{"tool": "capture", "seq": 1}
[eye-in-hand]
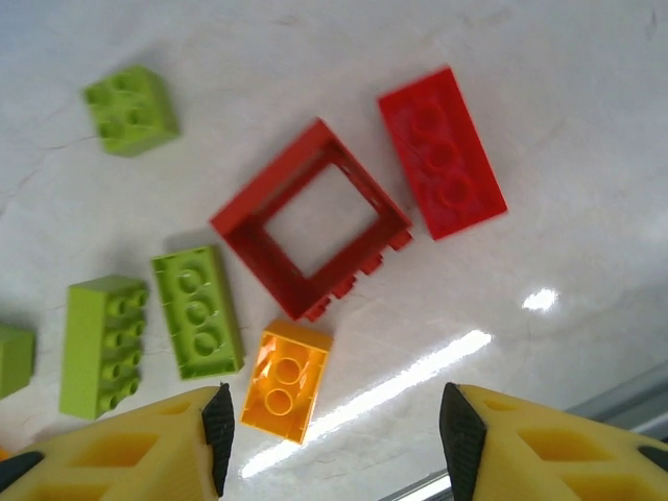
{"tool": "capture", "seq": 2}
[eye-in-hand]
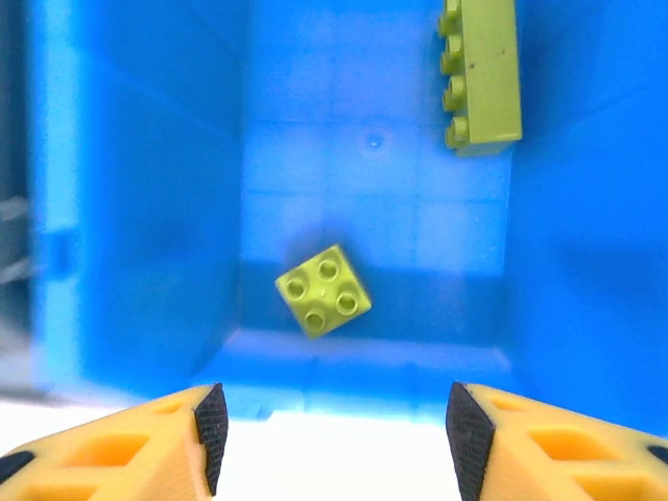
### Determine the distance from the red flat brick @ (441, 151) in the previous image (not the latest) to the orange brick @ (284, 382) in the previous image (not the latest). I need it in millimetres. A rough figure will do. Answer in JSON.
{"result_mm": 122}

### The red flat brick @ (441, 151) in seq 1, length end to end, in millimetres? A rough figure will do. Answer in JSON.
{"result_mm": 62}

